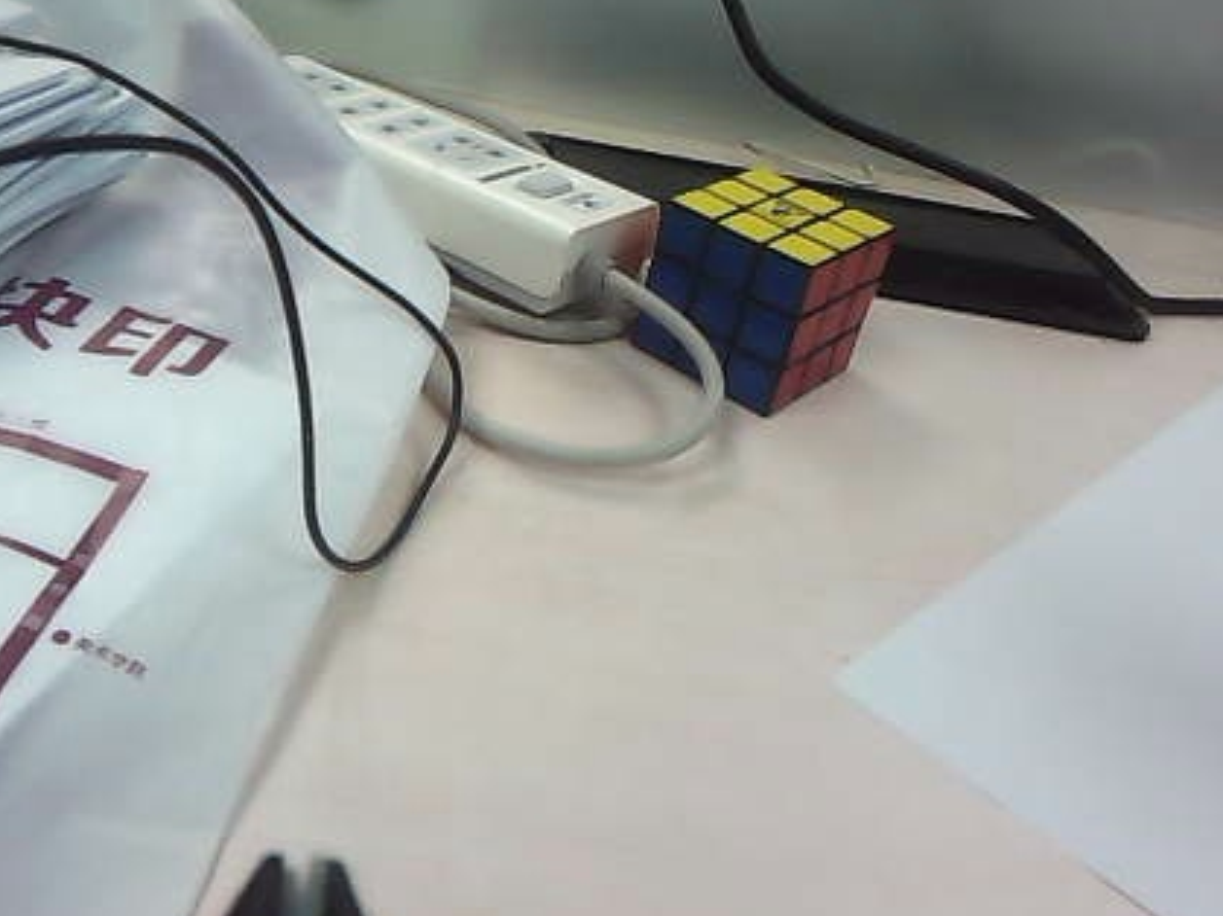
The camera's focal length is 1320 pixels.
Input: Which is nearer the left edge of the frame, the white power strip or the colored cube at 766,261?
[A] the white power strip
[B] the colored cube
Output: [A] the white power strip
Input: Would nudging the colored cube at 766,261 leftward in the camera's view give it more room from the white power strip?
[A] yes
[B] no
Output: [B] no
